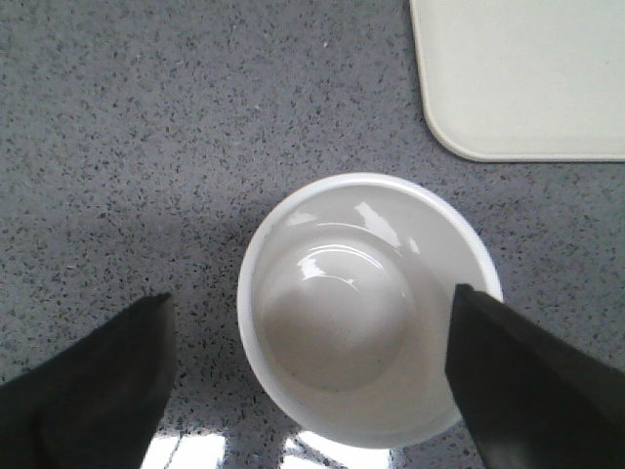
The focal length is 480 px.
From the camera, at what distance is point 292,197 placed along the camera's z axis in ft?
0.569

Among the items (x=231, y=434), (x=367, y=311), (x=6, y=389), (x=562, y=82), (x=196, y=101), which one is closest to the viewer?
(x=6, y=389)

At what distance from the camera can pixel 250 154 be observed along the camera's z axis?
0.267 m

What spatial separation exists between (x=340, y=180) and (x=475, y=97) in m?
0.157

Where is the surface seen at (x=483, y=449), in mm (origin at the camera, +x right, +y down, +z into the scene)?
(33, 46, 94)

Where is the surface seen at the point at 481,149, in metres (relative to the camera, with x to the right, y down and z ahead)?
(0.098, -0.036, 0.279)

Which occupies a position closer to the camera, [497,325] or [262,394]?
[497,325]

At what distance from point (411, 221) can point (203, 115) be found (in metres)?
0.139

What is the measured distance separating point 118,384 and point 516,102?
28.3 cm

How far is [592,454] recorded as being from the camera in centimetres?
6.6

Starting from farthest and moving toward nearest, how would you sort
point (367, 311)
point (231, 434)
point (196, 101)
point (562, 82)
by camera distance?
point (562, 82), point (196, 101), point (367, 311), point (231, 434)

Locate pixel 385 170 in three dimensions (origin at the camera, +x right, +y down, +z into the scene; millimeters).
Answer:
(41, -24, 273)

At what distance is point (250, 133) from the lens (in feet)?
0.887

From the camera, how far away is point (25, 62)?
0.874ft

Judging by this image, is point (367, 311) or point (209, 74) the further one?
point (209, 74)

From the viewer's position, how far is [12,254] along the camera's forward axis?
237 mm

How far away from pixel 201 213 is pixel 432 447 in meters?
0.165

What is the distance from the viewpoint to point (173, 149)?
0.262 m

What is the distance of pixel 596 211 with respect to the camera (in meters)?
0.282

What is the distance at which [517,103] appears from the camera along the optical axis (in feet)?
0.971

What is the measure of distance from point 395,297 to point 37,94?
0.221 metres

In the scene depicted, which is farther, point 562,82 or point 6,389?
point 562,82
